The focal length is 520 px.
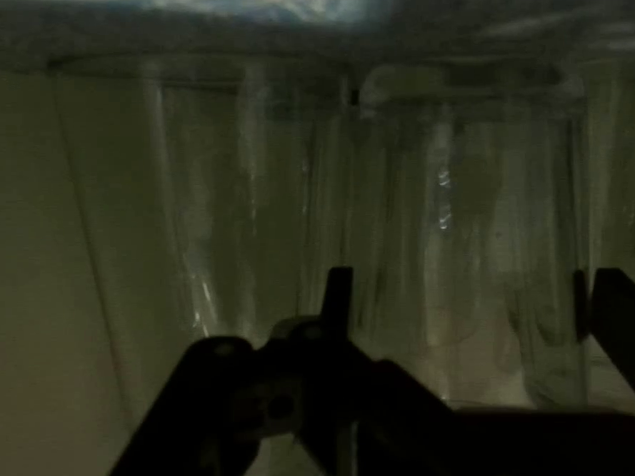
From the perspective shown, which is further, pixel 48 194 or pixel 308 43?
pixel 48 194

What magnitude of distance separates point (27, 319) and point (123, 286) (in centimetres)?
3.1

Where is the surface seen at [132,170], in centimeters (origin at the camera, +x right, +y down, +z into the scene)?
(-6.2, -2.3, 18.5)

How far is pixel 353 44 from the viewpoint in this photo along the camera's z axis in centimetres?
11.7

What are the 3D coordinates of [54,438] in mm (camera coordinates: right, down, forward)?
(-78, 60, 167)

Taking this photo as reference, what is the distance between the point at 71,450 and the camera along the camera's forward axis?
17.2 cm

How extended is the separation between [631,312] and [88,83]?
17.2 centimetres

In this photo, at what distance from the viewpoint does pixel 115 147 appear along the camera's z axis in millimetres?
180

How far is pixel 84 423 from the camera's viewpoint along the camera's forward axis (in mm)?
176

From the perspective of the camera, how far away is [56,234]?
0.546 feet

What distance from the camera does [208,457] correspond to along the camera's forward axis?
0.088 meters

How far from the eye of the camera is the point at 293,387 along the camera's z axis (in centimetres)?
11.6

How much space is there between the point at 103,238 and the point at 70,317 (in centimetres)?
2.6

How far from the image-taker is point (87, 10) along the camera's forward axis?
3.29 inches

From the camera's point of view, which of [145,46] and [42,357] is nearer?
[145,46]

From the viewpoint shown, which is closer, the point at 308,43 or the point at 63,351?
the point at 308,43
